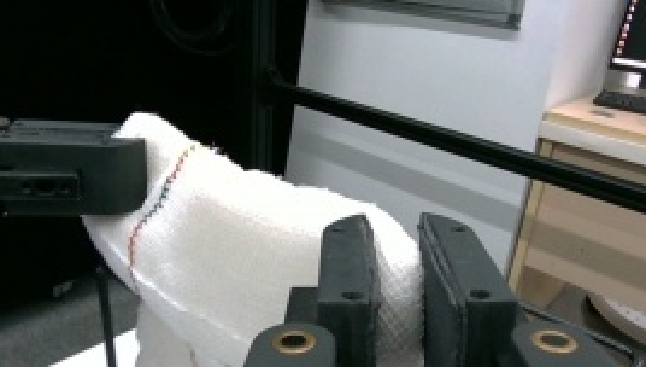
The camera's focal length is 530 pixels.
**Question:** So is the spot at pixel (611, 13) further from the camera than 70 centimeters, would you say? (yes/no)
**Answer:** Yes.

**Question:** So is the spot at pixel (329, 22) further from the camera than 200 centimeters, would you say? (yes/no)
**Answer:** No.

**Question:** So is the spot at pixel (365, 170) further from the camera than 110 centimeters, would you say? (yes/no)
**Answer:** Yes.

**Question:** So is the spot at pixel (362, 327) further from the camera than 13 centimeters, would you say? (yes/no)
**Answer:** No.

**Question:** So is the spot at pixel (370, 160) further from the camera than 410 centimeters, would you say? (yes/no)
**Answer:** No.

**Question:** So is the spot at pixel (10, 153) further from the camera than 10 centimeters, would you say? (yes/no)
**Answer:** Yes.

